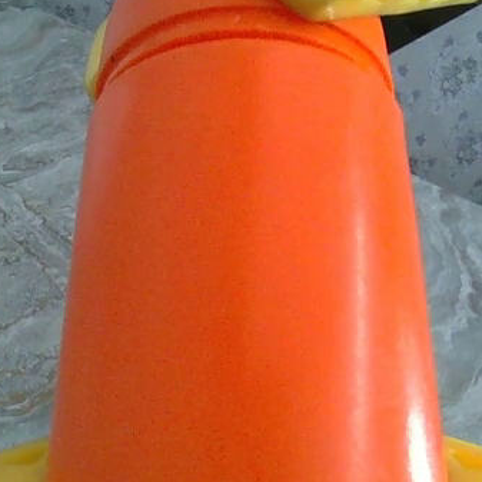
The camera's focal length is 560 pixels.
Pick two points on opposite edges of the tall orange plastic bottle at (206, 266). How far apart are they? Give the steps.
True span ≈ 4.5 cm
Endpoints: (73, 266), (421, 266)
Span in pixels = 421 - 73 = 348 px
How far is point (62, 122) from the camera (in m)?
0.47
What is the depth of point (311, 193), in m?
0.07
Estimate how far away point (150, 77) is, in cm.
7.2
